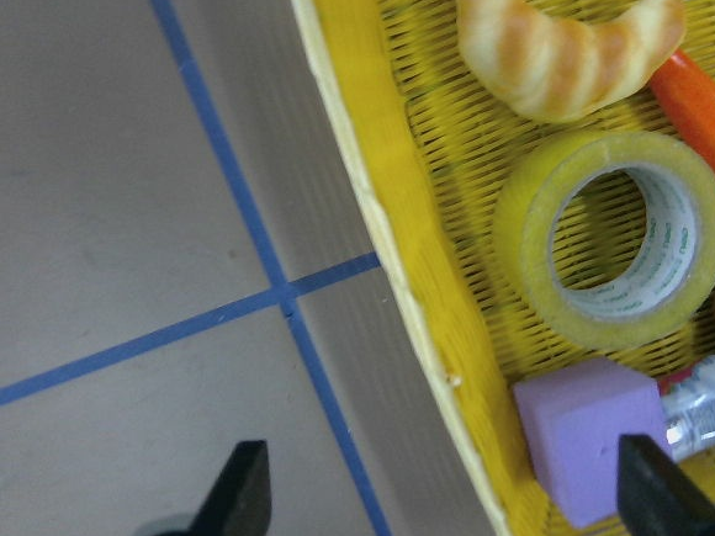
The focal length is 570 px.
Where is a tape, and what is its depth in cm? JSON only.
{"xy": [629, 311], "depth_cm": 30.3}
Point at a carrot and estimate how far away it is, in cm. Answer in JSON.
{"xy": [708, 120], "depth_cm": 30.4}
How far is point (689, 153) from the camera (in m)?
0.285
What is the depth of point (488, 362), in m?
0.332
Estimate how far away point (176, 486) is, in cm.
36.5
